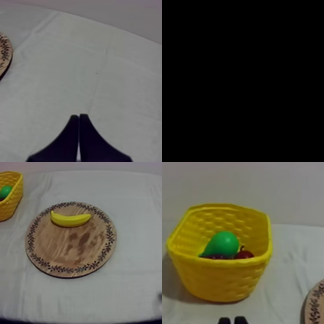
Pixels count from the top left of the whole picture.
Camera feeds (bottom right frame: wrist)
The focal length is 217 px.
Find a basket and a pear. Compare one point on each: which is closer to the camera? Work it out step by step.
Basket: pixel (219, 280), depth ≈ 35.2 cm
Pear: pixel (221, 244), depth ≈ 45.3 cm
Compare the depths: 35.2 < 45.3
Closer: basket
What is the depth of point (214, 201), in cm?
64.4
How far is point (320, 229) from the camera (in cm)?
64.4
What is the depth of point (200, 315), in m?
0.380
